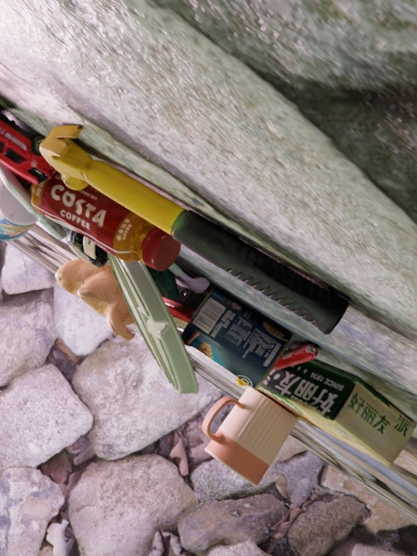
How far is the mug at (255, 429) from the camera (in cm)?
110.2
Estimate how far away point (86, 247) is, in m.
1.095
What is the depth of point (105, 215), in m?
0.806
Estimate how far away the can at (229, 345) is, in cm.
97.2
